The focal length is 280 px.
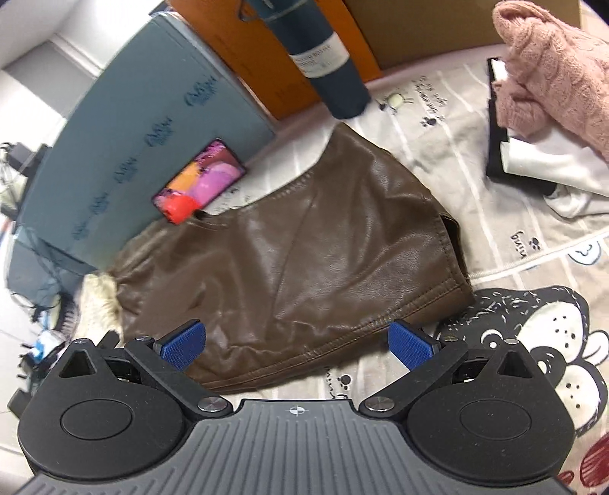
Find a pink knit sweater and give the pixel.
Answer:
(552, 68)

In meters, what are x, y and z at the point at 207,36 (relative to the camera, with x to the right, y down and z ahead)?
(-0.121, -0.298, 0.293)

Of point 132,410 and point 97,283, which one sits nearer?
point 132,410

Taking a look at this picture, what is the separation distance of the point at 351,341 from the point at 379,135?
233mm

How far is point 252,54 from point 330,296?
0.337 meters

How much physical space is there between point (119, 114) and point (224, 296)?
278mm

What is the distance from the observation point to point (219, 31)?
11.32 inches

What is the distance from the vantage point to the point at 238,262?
1.006 feet

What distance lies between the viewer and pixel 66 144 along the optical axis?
0.288 meters

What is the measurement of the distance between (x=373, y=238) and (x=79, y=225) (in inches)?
18.97

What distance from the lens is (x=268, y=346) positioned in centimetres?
23.8

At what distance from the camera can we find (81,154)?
12.19 inches

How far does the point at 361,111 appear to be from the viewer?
1.090 ft

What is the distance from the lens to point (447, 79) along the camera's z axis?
279 millimetres

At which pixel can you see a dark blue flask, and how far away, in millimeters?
[324, 56], 269 millimeters

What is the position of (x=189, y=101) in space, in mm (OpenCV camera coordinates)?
(-138, -199, 315)

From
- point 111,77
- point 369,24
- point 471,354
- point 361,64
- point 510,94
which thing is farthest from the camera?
point 361,64

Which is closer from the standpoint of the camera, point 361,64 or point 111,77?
point 111,77

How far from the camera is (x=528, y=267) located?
160 millimetres
